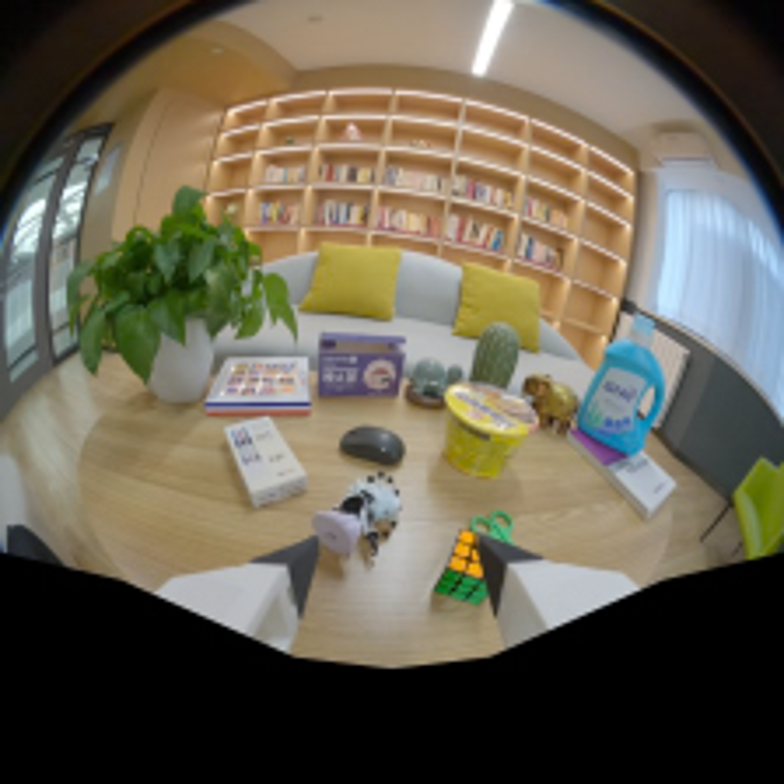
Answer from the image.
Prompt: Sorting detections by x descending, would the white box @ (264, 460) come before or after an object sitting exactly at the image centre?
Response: after

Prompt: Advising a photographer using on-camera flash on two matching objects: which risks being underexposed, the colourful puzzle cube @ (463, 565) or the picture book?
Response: the picture book

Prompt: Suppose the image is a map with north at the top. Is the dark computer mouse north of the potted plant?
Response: no

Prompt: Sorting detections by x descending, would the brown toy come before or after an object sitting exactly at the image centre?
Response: before

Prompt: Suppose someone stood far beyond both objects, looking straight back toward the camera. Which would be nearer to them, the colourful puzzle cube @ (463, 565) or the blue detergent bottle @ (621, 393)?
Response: the blue detergent bottle

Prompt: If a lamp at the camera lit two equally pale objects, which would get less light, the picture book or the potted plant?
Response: the picture book

